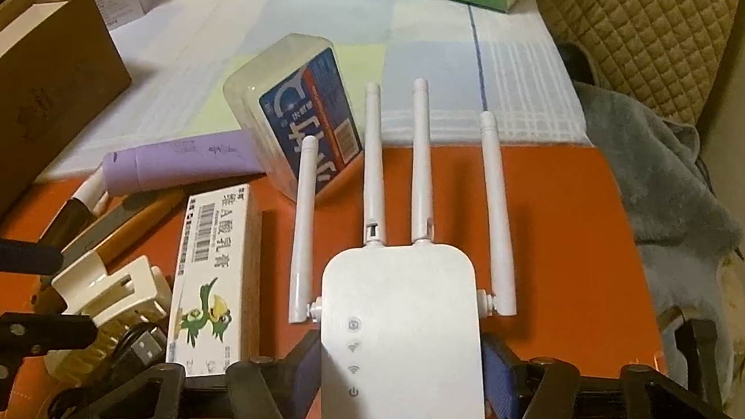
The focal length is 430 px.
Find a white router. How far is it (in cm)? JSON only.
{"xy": [398, 314], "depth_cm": 13.3}
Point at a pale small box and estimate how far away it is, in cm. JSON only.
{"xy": [212, 332], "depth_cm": 17.3}
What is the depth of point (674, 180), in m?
0.472
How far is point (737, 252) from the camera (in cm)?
53.1
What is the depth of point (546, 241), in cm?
21.9
